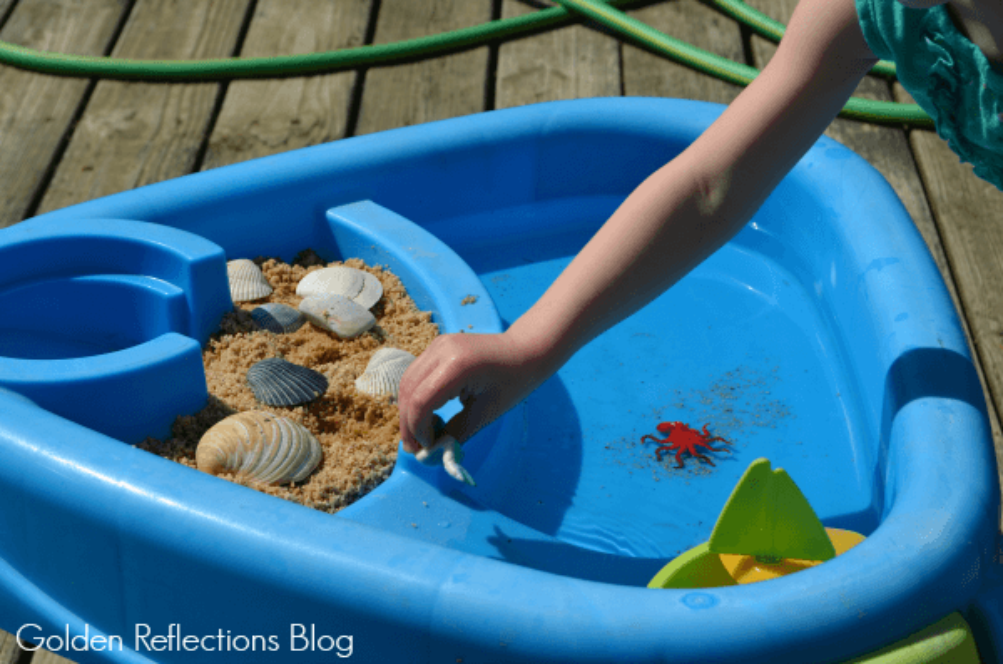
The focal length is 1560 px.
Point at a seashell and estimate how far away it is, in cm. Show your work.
Pixel: (259, 449)
Endpoints: (199, 445), (321, 452)
Size in the image = sqrt((321 - 199)^2 + (452 - 445)^2) = 122 px
Real size ≈ 7.4 cm
Distance = focal length * real size / size in the image = 1560 * 7.4 / 122 = 94.6 cm
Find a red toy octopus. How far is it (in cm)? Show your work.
Pixel: (684, 442)
Endpoints: (641, 437), (729, 450)
Size in the image = sqrt((729 - 641)^2 + (450 - 437)^2) = 89 px
Real size ≈ 5.9 cm
Distance = focal length * real size / size in the image = 1560 * 5.9 / 89 = 103.4 cm
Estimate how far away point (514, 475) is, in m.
1.010
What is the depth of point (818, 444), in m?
1.034
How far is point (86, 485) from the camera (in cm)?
83.9
